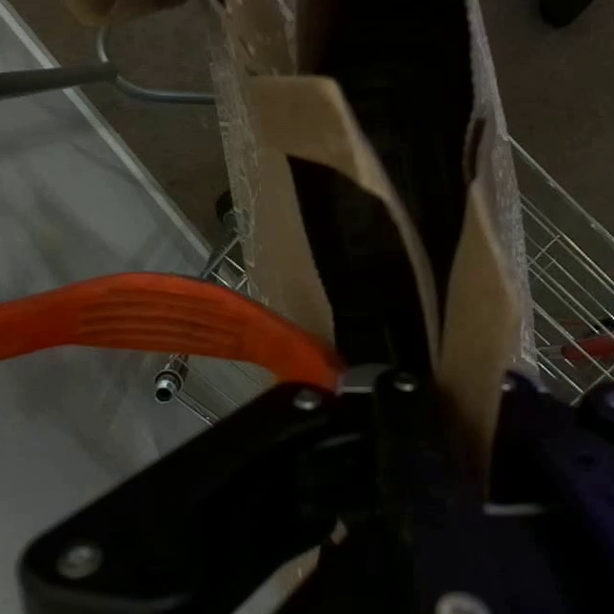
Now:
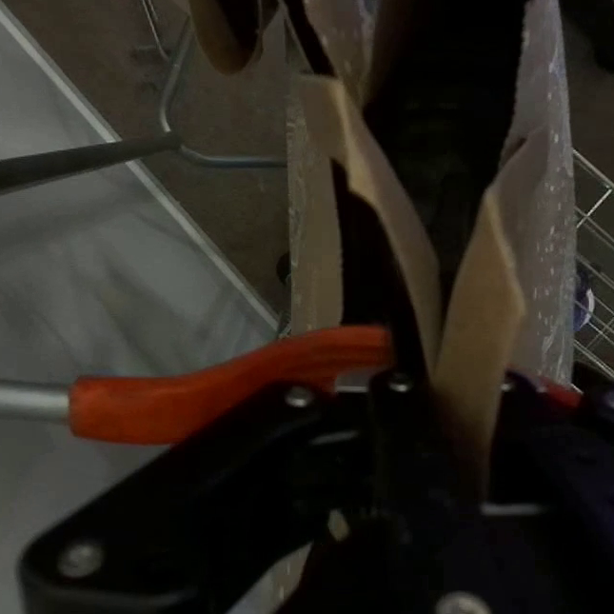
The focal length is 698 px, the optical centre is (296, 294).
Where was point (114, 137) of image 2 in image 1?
[53, 64]
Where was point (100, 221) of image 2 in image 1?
[31, 150]
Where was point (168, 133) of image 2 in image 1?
[104, 63]
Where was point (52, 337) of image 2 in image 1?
out of view
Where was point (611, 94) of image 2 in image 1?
[553, 50]
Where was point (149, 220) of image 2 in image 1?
[86, 152]
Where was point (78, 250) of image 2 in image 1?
[4, 179]
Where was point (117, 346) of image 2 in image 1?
[40, 277]
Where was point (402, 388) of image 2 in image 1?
on the gripper
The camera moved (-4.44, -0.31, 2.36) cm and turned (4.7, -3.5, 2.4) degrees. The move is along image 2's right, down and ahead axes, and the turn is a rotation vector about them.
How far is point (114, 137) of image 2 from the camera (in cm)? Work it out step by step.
In image 1: (53, 64)
Lens distortion: small
With the camera's turn undone = (53, 64) rotated by (-4.7, 3.5, -2.4) degrees = (97, 139)
Disparity in x = 97 - 114 = -17 px
Pixels from centre = 97 - 296 = -199 px
Depth = (focal length * move right - pixels from centre * move ahead) / disparity = (698 * (-4.44) - (-199) * 2.36) / (-17) = (-3099.12 - (-469.64)) / (-17) = -2629.48 / (-17) = 154.7 cm
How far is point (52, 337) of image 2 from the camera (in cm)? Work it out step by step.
In image 1: out of view, so can't triangulate
Depth: about 77.9 cm
